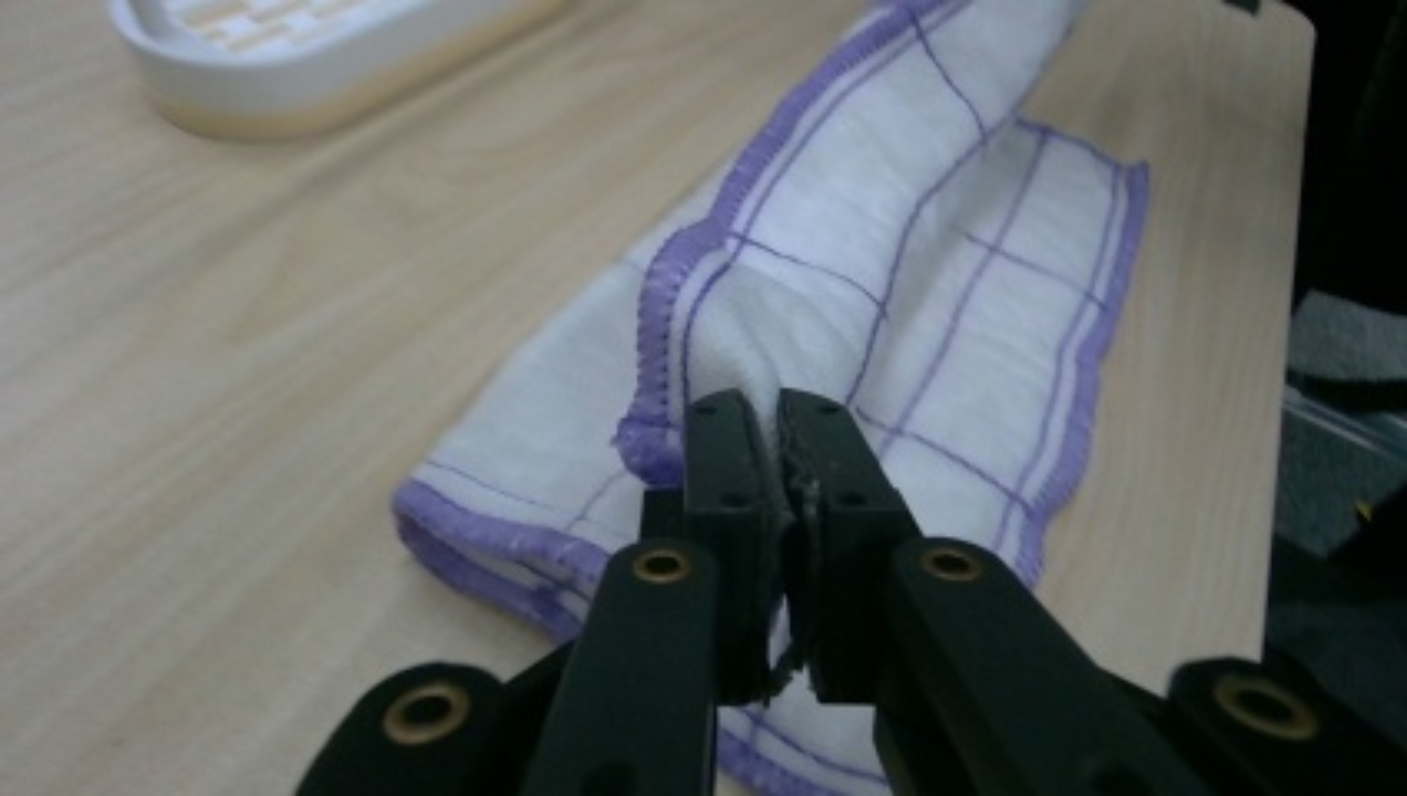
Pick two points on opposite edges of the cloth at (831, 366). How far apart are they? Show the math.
True span ≈ 14.5 cm
Opposite edges: (677, 206), (1034, 577)
Apparent span = √((1034 - 677)² + (577 - 206)²) = 515 px
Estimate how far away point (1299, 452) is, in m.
1.083
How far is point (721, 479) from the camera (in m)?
0.084
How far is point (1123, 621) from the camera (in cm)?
16.5
